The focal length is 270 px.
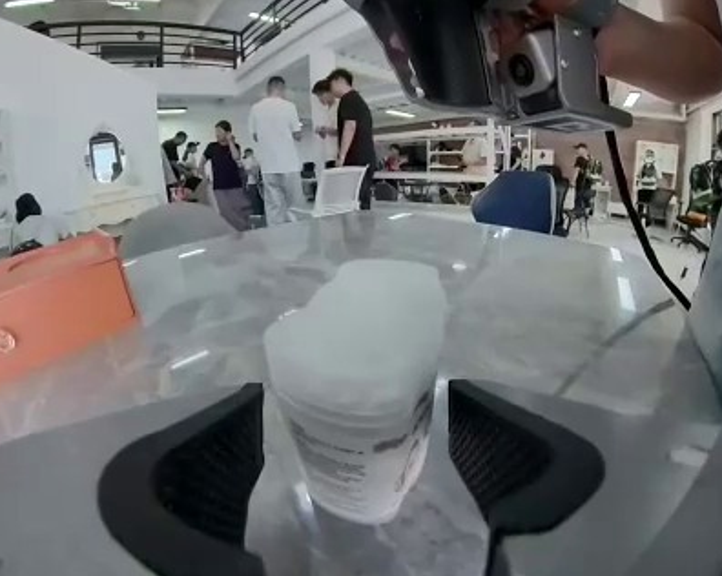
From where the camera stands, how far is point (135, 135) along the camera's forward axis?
218.3 centimetres

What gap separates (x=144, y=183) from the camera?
7.924 ft

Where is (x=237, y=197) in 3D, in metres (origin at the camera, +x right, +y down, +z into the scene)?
(-1.520, -1.087, 3.081)

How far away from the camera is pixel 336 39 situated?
233.1cm

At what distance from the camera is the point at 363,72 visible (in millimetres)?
3573

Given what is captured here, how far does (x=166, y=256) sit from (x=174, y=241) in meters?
0.289

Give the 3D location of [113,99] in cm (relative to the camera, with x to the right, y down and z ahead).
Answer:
(-262.5, -189.6, 186.1)

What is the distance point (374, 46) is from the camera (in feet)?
9.910

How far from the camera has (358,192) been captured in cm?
209.8

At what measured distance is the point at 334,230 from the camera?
1.800 feet

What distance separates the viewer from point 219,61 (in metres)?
3.686

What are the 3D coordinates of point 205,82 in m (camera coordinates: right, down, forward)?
(-2.690, -3.438, 3.519)

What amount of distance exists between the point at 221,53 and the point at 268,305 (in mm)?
5961

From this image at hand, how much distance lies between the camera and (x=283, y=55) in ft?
9.638
